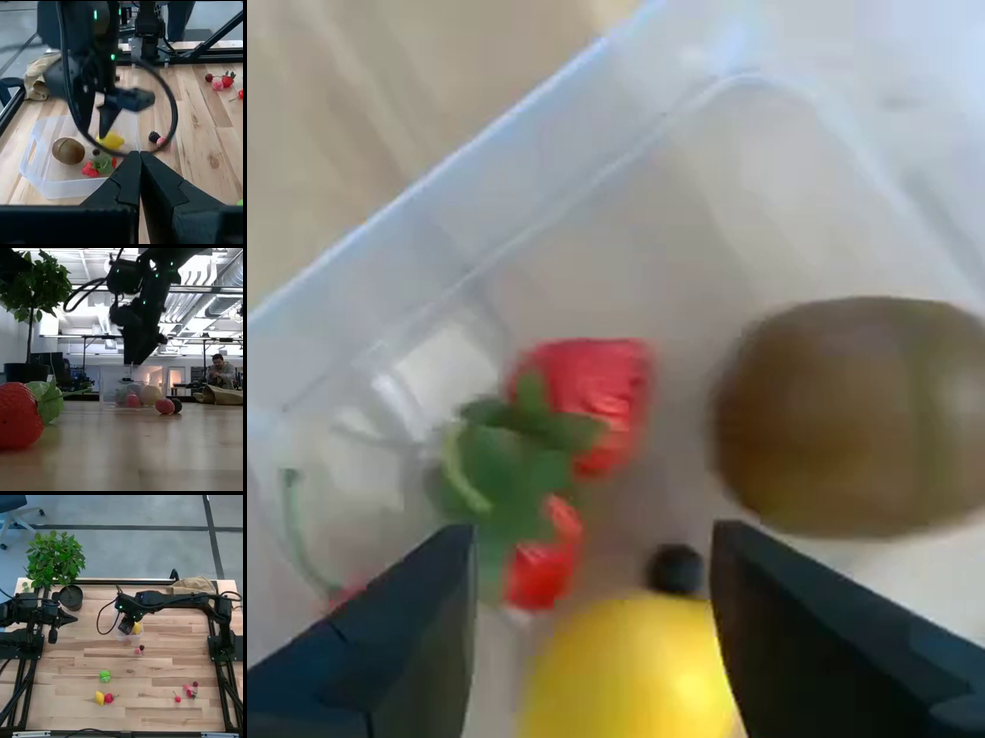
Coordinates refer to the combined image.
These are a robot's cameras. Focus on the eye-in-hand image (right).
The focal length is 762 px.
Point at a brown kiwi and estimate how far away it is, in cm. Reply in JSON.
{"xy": [871, 420], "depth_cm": 14.4}
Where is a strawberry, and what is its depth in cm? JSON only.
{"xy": [573, 401], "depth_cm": 15.0}
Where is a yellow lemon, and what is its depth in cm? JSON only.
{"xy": [632, 699], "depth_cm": 15.3}
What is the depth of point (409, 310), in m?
0.195
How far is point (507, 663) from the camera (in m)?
0.196
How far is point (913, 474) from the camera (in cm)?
14.5
